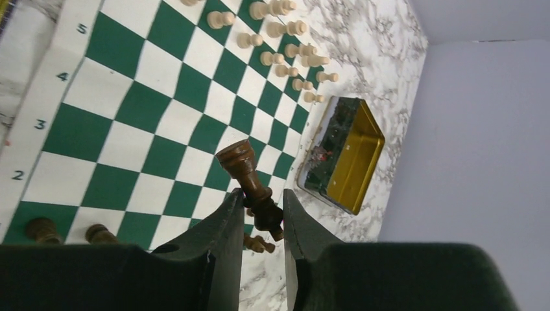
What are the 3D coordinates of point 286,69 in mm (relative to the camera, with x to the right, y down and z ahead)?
(12, -113, 356)

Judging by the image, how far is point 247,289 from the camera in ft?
1.385

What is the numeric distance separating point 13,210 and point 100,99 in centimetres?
9.6

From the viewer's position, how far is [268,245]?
39.1 cm

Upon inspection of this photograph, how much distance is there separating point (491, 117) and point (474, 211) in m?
0.264

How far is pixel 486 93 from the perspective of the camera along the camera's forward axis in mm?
776

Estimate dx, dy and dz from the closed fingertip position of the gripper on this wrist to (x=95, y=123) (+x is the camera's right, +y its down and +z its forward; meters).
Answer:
(-0.135, -0.046, 0.068)

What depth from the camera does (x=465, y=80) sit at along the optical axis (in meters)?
0.810

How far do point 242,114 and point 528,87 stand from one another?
31.76 inches

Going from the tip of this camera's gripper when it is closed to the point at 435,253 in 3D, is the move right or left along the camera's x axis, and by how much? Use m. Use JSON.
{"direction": "right", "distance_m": 0.026}

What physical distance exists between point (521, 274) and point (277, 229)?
0.876m

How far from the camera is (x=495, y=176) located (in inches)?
29.59

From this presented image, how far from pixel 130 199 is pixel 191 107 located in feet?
0.337

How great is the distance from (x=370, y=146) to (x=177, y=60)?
0.440 m

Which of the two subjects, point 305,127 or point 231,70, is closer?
point 231,70

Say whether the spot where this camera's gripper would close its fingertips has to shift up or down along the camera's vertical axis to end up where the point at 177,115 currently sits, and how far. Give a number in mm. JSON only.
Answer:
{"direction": "up", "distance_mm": 60}

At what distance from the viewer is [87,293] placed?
0.031 metres

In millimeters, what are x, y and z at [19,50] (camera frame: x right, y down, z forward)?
(-164, -69, 177)

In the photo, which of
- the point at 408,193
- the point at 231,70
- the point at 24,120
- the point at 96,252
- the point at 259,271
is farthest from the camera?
the point at 408,193

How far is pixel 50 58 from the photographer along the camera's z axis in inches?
7.37

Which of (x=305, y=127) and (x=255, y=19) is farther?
(x=305, y=127)

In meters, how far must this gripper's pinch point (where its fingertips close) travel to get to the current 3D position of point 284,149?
0.261

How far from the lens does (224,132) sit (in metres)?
0.317

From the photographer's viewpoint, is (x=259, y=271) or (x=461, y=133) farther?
(x=461, y=133)

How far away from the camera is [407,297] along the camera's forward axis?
3.1 centimetres

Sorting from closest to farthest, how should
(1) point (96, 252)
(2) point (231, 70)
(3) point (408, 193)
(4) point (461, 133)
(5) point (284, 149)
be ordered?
(1) point (96, 252), (2) point (231, 70), (5) point (284, 149), (4) point (461, 133), (3) point (408, 193)

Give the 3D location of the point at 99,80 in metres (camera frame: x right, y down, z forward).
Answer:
(-0.136, -0.060, 0.212)
